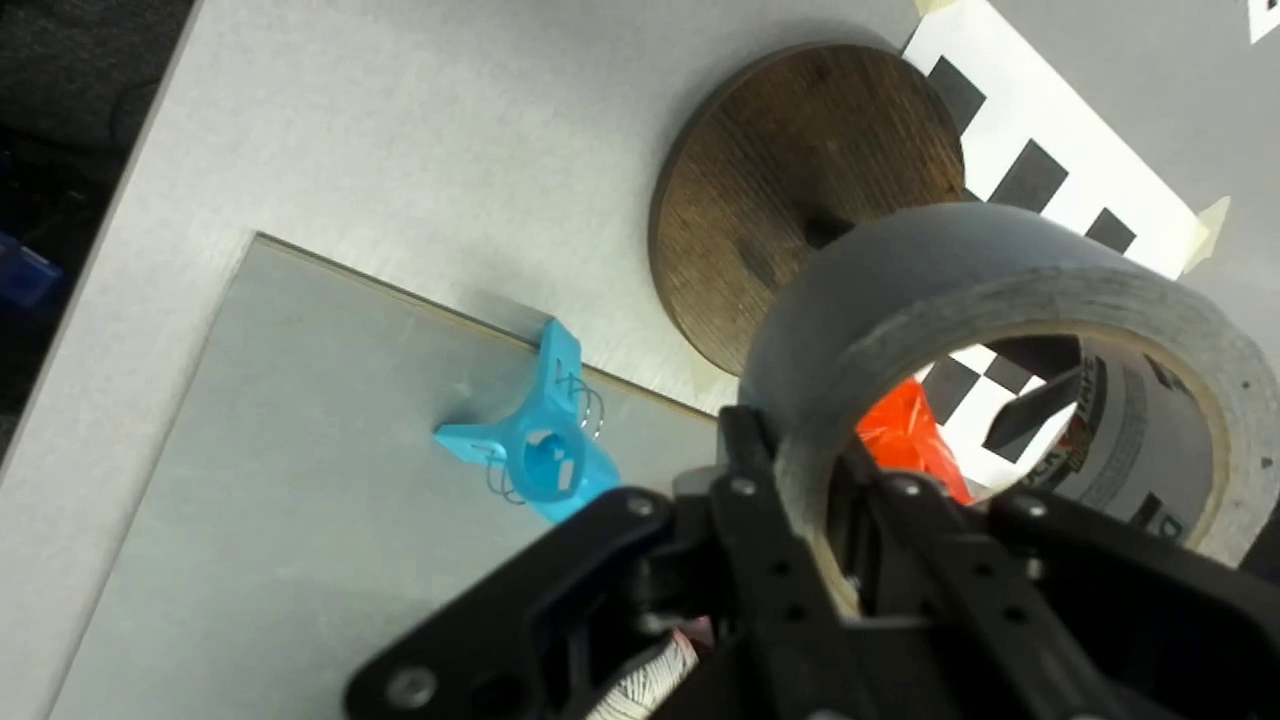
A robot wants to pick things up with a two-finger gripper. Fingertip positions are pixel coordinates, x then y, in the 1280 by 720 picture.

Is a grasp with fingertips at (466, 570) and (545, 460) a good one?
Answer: No

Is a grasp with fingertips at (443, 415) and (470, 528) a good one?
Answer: No

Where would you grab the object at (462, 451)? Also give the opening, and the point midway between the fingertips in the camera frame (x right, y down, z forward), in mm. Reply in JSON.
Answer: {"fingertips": [[485, 504], [612, 394]], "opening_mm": 68, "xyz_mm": [-38, 35, 293]}

